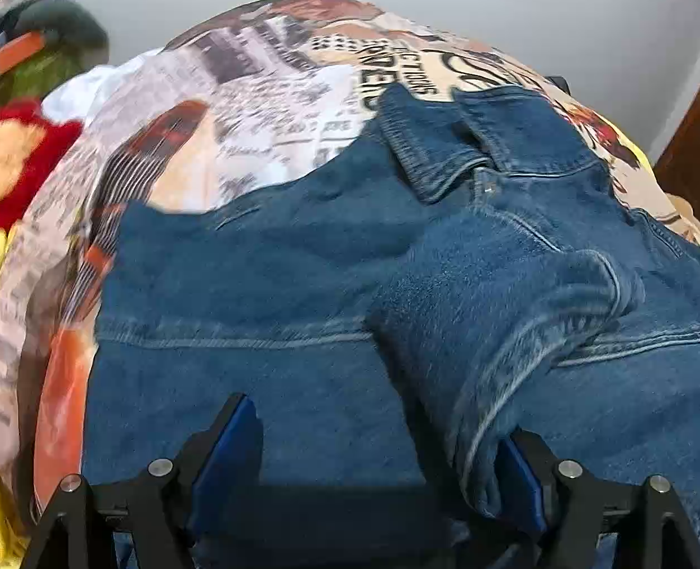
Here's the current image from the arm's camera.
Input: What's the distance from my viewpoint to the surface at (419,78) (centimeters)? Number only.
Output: 31.4
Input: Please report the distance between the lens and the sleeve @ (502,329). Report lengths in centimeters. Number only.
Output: 10.3
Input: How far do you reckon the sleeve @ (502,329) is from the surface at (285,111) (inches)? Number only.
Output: 10.9
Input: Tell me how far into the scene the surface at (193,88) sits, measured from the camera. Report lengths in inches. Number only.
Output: 13.9
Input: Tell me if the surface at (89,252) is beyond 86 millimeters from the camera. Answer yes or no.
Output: Yes.
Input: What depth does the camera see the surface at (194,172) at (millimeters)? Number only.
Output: 261
